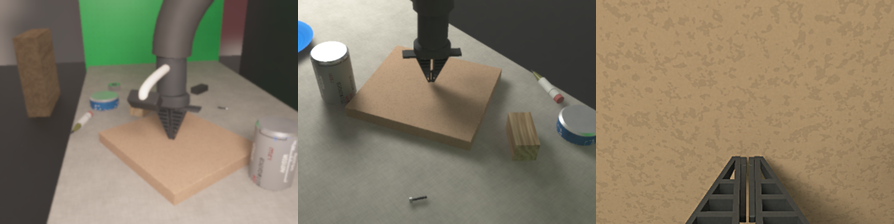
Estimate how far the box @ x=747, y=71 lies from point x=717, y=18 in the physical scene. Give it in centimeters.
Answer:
2.2 centimeters
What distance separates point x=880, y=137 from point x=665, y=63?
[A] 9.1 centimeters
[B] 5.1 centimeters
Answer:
[A]
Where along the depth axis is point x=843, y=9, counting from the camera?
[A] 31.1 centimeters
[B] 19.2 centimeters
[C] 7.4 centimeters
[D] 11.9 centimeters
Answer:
[D]
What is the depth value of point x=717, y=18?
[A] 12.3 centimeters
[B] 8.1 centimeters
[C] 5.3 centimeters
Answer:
[A]
